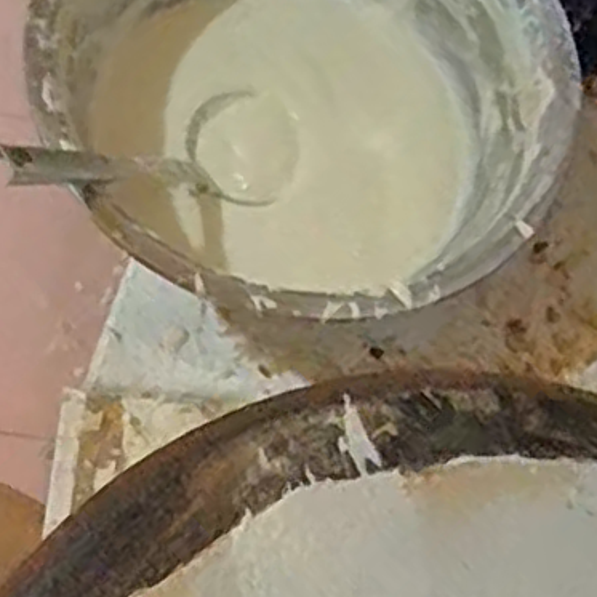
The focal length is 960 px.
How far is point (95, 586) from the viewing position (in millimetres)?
427

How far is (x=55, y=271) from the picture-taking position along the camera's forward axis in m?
1.415

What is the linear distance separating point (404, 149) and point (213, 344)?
0.222 meters

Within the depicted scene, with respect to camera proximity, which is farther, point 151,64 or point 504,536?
point 151,64

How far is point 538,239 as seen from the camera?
0.862m

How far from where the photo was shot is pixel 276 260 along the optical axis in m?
0.805

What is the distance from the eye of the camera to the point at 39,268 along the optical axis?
4.649 ft

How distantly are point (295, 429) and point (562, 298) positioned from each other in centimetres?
45.1

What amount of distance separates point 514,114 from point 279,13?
0.217 metres

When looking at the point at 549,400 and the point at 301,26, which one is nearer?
the point at 549,400

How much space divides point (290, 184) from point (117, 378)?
0.218 m

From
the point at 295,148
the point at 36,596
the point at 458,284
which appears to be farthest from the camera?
the point at 295,148

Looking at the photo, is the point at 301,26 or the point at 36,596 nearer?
the point at 36,596

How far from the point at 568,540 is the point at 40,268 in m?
1.088

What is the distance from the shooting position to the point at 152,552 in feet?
1.430

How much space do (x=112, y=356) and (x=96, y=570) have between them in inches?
13.82

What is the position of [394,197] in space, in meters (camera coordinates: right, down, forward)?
(0.076, -0.081, 0.795)

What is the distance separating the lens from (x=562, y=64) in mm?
774

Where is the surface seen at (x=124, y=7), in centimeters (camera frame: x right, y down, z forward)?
(-15.0, -24.9, 83.0)

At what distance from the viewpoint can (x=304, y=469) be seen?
18.26 inches

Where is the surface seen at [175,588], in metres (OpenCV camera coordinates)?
(-0.056, 0.132, 0.429)

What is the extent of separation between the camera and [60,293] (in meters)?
1.408

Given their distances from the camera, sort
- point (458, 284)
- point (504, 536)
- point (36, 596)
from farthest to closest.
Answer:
point (458, 284)
point (504, 536)
point (36, 596)
